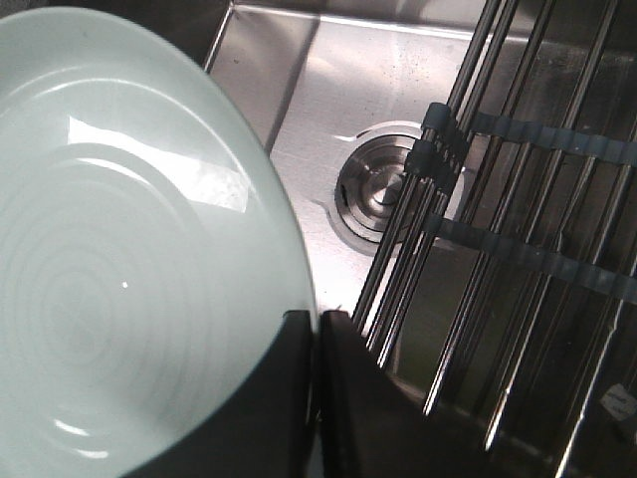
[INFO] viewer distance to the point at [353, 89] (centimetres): 52.5
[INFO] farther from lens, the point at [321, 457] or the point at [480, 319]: point at [480, 319]
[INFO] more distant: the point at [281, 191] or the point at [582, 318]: point at [582, 318]
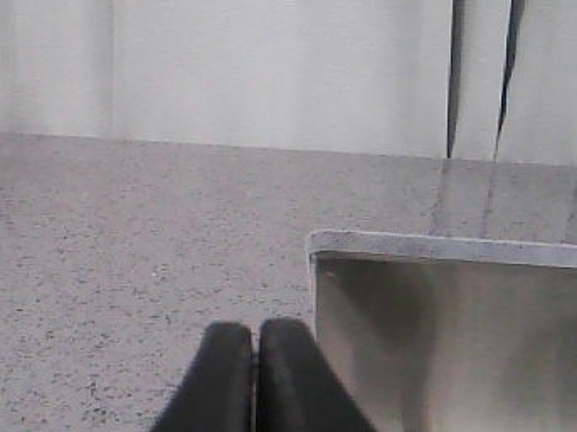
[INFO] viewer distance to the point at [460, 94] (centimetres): 68.7
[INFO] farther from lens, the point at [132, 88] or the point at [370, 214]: point at [132, 88]
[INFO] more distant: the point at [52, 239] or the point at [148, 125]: point at [148, 125]
